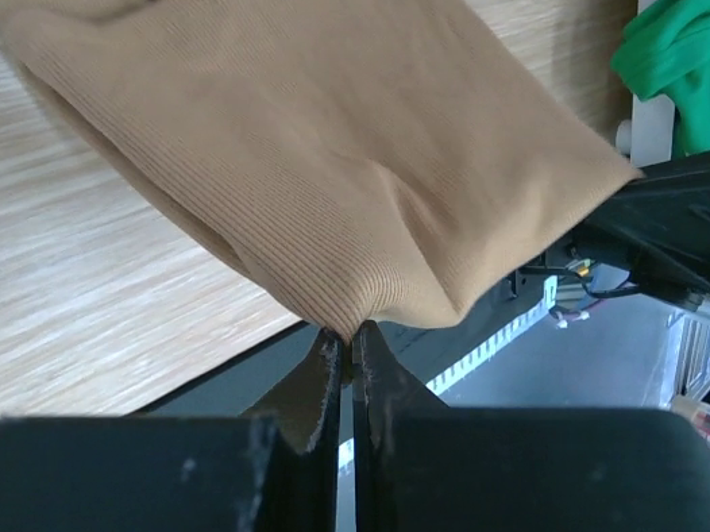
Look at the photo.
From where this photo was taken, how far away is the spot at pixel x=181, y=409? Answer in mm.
Approx. 293 mm.
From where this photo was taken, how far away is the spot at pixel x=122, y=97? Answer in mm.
Approx. 187 mm.
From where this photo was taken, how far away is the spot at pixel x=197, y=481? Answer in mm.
Approx. 31 mm.
